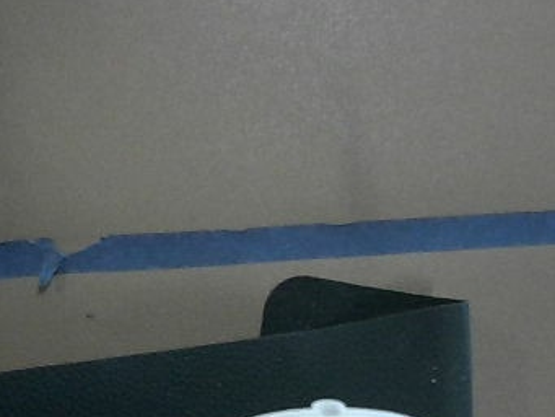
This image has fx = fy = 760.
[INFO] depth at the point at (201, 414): 18.8 cm
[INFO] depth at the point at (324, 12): 22.5 cm
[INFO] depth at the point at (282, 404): 18.9 cm
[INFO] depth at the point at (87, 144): 20.7 cm
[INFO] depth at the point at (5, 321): 19.3 cm
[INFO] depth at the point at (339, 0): 22.7 cm
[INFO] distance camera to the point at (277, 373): 19.1 cm
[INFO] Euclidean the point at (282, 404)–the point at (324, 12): 11.3 cm
